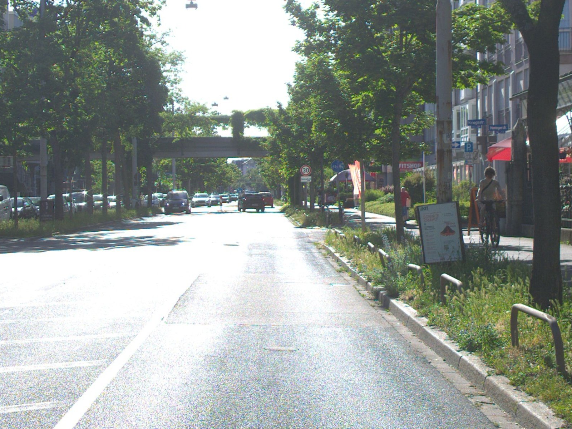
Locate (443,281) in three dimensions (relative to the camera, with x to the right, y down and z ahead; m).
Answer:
(2.18, 0.91, 16.93)

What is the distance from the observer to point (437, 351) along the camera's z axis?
41.1ft

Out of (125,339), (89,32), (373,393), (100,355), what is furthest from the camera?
(89,32)

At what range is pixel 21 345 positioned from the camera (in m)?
12.2

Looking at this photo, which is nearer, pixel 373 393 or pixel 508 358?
pixel 373 393

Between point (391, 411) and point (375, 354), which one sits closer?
point (391, 411)

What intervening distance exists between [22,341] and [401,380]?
424 centimetres

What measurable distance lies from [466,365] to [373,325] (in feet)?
13.7

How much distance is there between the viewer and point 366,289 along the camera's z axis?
20.7 metres

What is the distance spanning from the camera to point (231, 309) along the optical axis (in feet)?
54.1

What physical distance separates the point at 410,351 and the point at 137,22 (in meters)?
42.8

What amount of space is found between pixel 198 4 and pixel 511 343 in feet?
130

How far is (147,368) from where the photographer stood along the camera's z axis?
36.1ft

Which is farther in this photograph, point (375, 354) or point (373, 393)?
point (375, 354)

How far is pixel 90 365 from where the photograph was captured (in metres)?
11.0

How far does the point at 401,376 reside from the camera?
35.0 feet

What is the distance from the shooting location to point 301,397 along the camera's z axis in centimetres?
934

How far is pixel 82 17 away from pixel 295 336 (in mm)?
42882

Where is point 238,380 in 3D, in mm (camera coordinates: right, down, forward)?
(-389, 1368, 10169)

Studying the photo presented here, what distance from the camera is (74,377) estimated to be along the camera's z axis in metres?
10.2

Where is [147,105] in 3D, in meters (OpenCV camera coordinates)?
(-8.14, -6.33, 71.65)

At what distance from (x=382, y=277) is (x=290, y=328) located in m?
5.82

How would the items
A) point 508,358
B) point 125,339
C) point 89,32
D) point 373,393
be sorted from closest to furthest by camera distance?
point 373,393, point 508,358, point 125,339, point 89,32
